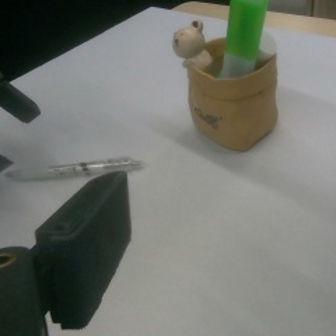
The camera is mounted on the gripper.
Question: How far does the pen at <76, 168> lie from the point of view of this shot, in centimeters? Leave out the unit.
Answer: 30.7

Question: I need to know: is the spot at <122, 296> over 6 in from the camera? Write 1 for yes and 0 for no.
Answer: 1

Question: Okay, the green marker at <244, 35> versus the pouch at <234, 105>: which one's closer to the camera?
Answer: green marker

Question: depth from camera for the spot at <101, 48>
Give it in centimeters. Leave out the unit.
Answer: 52.1

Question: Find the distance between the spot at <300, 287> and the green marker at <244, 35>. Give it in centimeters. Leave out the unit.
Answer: 17.0

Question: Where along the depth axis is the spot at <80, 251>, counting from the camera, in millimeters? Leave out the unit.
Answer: 69

